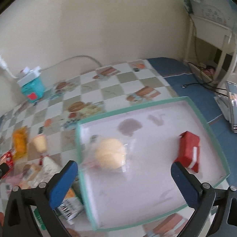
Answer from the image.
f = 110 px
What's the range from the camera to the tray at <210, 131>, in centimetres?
19.4 cm
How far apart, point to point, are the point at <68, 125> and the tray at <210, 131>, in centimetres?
35.7 cm
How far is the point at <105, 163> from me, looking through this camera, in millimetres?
169 mm
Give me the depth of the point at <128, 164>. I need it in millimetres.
203 mm
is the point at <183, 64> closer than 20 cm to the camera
No
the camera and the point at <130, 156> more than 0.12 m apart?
Yes
